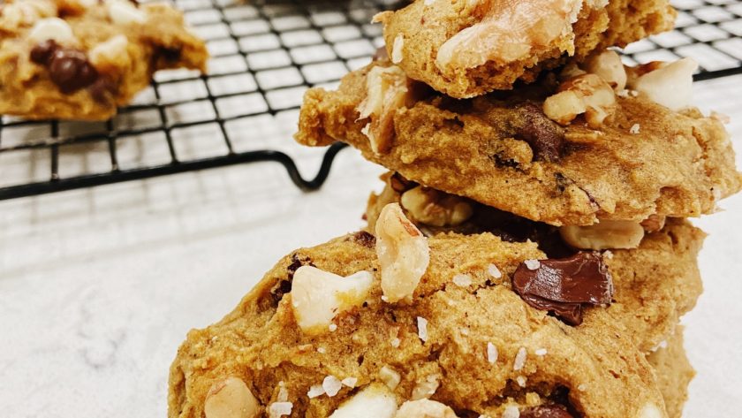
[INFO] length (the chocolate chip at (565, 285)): 0.016 m.
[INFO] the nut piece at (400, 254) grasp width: 0.008 m.
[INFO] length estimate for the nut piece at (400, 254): 0.016 m.
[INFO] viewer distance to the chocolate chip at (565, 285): 0.167 m.
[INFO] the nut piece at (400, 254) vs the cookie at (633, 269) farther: The cookie.
